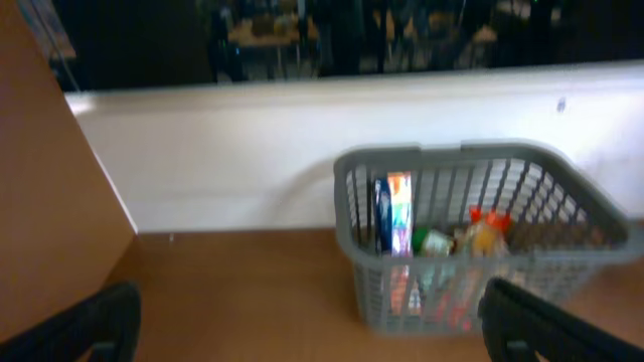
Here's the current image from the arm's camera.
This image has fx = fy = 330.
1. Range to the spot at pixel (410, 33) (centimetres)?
Estimated at 66.6 centimetres.
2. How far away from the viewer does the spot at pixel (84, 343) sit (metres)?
It's roughly 0.066 metres from the lens.
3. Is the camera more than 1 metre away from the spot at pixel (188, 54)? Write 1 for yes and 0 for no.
0
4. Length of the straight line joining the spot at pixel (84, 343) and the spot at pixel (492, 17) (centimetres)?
Approximately 78.7 centimetres.
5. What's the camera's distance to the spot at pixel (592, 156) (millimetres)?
Somewhere near 743 millimetres.
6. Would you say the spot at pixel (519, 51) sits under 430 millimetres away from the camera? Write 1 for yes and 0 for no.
0
